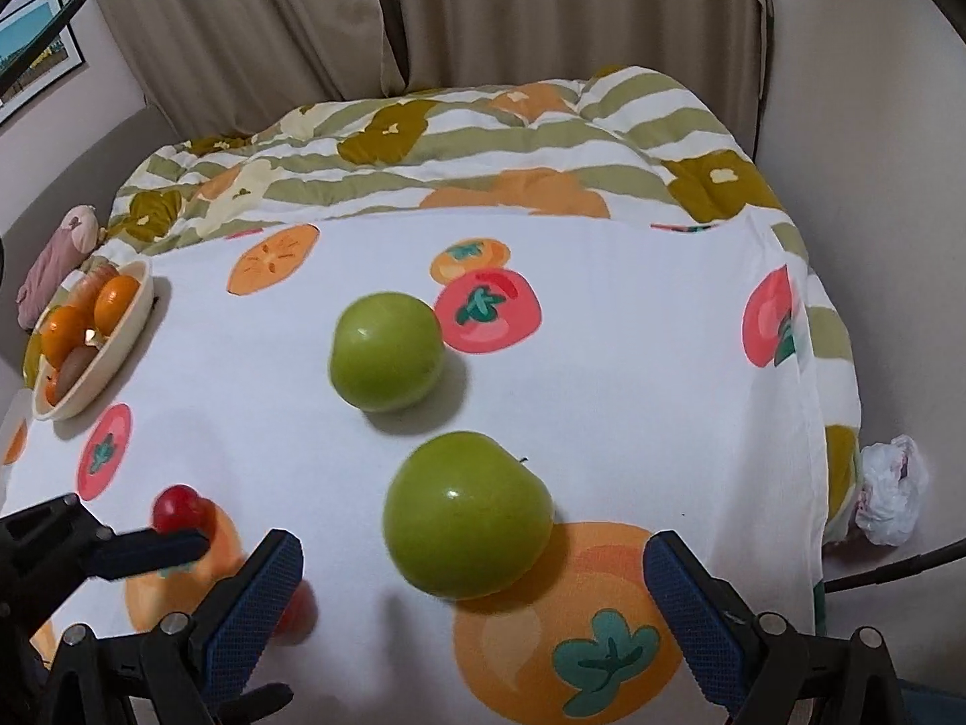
How far is the green apple at x=466, y=517 from where the picture was taken? 11.2 cm
How far should the jaws open to grab the green apple at x=466, y=517? 5.1 cm
If I'm looking through this camera, how far away is the orange at x=280, y=254? 28.7 cm
